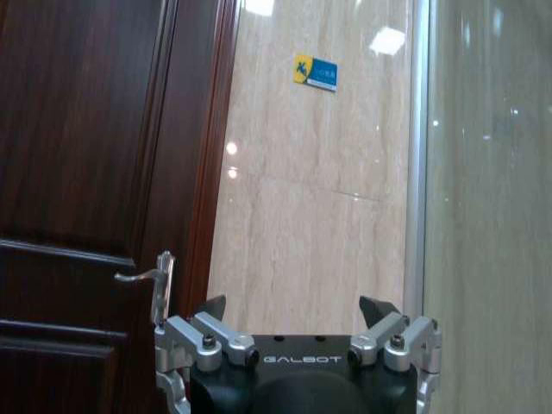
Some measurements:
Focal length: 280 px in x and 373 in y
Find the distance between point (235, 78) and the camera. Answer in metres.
0.749 m
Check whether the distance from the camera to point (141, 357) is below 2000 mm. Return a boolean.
true
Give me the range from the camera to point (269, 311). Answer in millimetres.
688 mm
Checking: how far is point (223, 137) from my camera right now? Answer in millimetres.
701 mm
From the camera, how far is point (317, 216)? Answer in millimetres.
737 mm
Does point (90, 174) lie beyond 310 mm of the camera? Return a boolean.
true
